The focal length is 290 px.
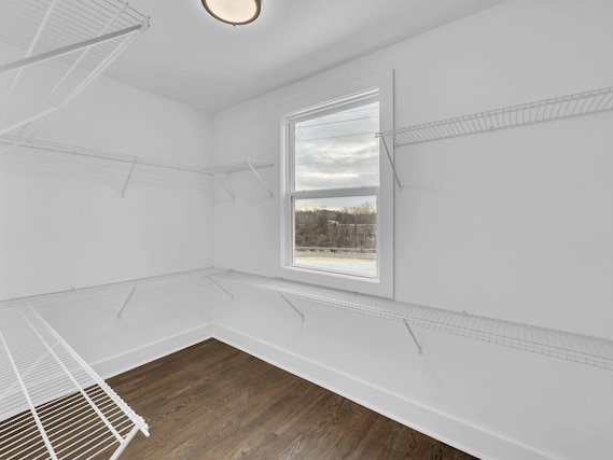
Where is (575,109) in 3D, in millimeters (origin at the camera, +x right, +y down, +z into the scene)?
(1165, -523, 1288)

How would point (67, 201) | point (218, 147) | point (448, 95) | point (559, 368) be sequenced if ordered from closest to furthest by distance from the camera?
1. point (559, 368)
2. point (448, 95)
3. point (67, 201)
4. point (218, 147)

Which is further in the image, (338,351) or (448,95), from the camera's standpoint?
(338,351)

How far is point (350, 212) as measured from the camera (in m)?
2.11

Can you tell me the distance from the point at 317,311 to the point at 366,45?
5.89ft

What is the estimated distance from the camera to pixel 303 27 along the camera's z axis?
1613 mm

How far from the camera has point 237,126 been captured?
269 cm

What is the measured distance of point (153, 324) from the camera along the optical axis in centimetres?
249

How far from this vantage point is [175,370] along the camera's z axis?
7.52 ft

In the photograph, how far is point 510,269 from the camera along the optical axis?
4.73ft

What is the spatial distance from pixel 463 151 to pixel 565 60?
0.52 m

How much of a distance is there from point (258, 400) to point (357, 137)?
192 cm

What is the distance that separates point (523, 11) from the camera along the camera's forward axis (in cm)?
140

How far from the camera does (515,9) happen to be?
1.41 m

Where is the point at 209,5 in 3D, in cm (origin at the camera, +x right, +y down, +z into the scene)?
(-46, -105, 135)

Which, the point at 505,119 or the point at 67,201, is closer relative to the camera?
the point at 505,119

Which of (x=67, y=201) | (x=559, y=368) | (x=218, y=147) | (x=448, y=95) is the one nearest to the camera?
(x=559, y=368)

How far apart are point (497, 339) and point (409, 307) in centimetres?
45

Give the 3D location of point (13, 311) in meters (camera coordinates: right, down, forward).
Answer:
(-1.86, 0.52, 1.80)

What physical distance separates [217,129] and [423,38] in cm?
198

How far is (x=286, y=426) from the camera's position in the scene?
1709 mm

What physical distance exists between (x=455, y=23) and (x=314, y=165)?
3.91 ft

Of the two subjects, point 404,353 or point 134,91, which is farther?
point 134,91
